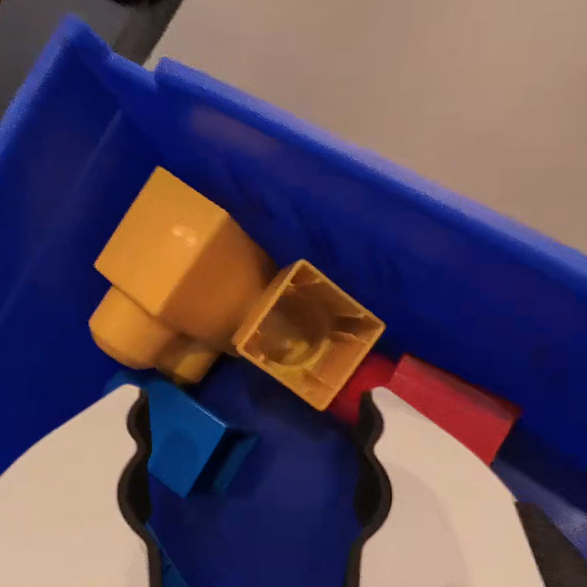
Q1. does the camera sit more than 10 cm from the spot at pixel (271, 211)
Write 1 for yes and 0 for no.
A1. 1

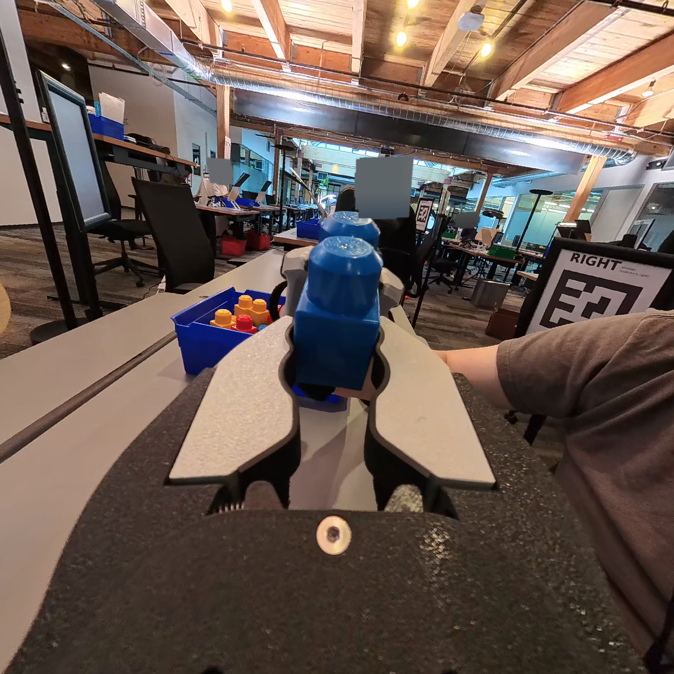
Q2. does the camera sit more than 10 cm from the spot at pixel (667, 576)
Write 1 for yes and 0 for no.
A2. 1

